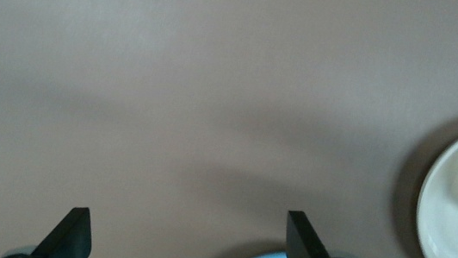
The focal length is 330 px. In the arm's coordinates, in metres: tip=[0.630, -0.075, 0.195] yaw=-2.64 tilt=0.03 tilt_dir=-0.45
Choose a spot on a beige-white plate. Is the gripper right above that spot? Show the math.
Beige-white plate: pixel (449, 226)
Going straight down, the gripper lands at: (204, 146)
Error right in the image ≈ 0.264 m
Error up in the image ≈ -0.090 m
Image right, in the arm's axes = (cos(yaw), sin(yaw)) = (cos(-2.64), sin(-2.64)) = (-0.877, -0.481)
Image up, in the arm's axes = (-sin(yaw), cos(yaw)) = (0.481, -0.877)
Move = error right × image right + error up × image up = 0.264 × (-0.877, -0.481) + (-0.090) × (0.481, -0.877) = (-0.275, -0.048) m
Goal = tip + move = (0.630, -0.075) + (-0.275, -0.048) = (0.355, -0.123) m
Distance to move = √((-0.275)² + (-0.048)²) = 0.279 m
Lined up (within 0.02 m)? 0.279 ≥ 0.02, so no
